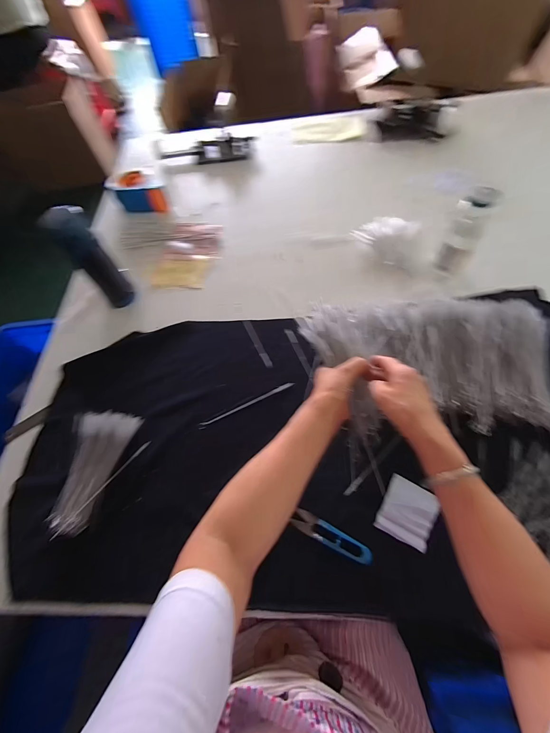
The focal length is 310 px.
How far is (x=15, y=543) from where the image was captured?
45.2 cm

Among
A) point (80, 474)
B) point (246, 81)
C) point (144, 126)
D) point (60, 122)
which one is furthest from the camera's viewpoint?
point (144, 126)

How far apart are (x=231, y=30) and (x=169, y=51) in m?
0.901

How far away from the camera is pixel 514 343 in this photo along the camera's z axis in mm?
469

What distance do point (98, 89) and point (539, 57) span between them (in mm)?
2201

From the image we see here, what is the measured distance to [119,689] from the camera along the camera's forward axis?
0.670ft

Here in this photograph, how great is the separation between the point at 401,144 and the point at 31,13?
1911 millimetres

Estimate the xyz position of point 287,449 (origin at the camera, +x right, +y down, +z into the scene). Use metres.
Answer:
(0.014, 0.098, 0.360)

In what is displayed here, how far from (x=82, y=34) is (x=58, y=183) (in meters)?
0.807

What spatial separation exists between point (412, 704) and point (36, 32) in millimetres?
2714

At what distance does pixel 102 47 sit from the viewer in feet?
6.333

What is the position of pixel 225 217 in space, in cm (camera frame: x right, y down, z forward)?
(-12.1, -36.5, 75.2)

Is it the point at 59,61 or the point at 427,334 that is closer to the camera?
the point at 427,334

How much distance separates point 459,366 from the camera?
0.468 m

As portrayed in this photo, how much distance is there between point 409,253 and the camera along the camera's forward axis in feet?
2.063

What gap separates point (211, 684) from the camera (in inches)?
8.00

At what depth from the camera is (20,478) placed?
502 millimetres

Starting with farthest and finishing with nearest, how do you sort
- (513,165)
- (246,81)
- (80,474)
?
(246,81) > (513,165) > (80,474)

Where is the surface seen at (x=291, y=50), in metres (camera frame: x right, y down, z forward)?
(0.075, -1.411, 1.367)

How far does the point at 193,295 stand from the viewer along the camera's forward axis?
2.054 feet

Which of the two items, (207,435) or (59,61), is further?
(59,61)

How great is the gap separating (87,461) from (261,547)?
0.321m

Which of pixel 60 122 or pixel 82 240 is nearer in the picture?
pixel 82 240
